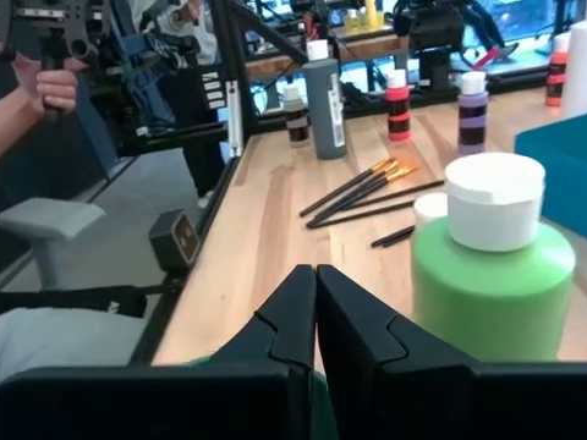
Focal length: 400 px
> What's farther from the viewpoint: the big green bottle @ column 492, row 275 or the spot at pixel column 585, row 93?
the spot at pixel column 585, row 93
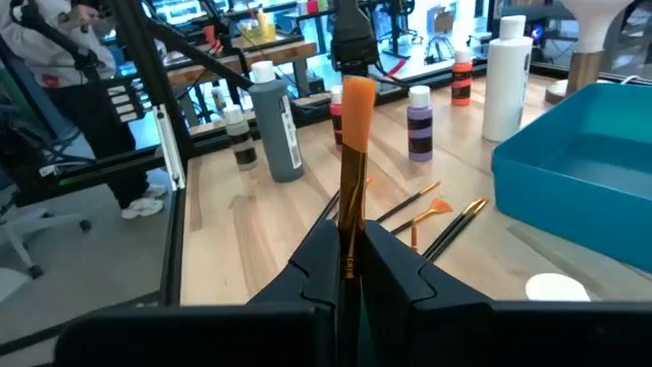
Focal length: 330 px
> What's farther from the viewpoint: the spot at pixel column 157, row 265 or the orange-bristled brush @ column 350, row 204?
the spot at pixel column 157, row 265
